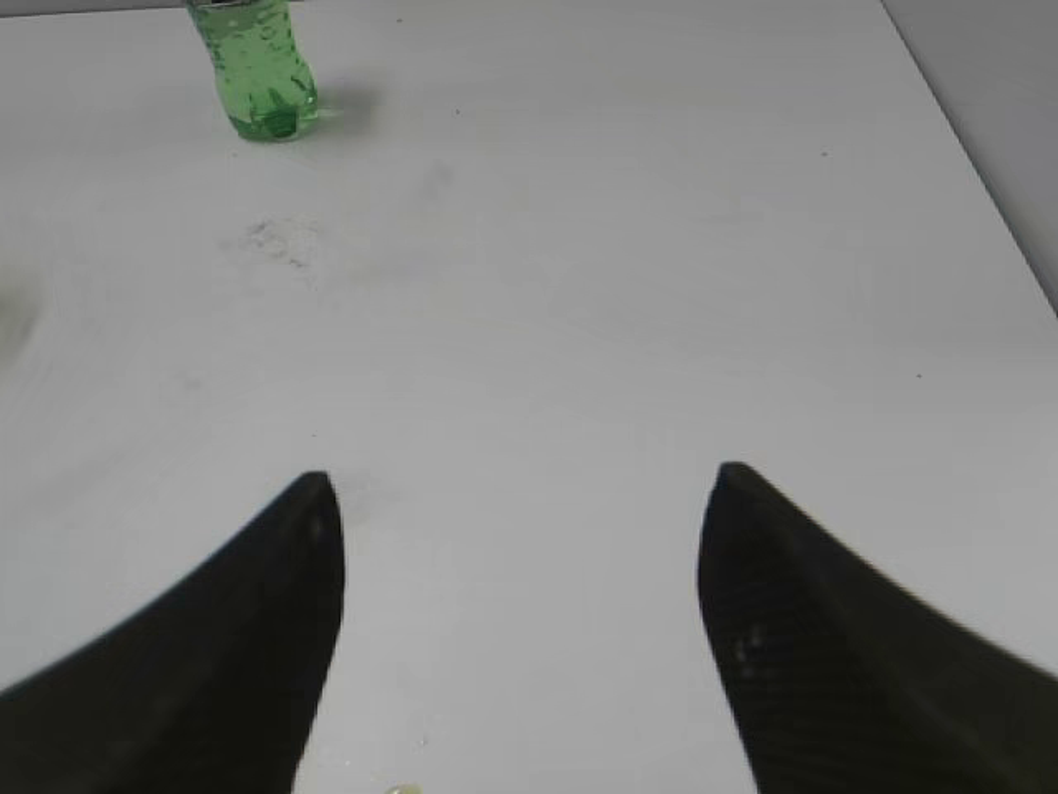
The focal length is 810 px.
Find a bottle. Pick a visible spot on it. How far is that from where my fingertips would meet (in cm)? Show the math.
Where the fingertips would meet: pixel (524, 537), depth: about 12.1 cm
Bottle: pixel (266, 86), depth: about 50.5 cm
Forward = object depth - fingertip depth = 50.5 - 12.1 = 38.4 cm
Right of the fingertips: about -16.3 cm
Down from the fingertips: about -19.9 cm
Total distance = sqrt(forward^2 + right^2 + down^2) = sqrt(38.4^2 + (-16.3)^2 + (-19.9)^2) = 46.2 cm
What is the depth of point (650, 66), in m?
0.57
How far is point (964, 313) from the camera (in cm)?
43.2
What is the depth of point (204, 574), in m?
0.09
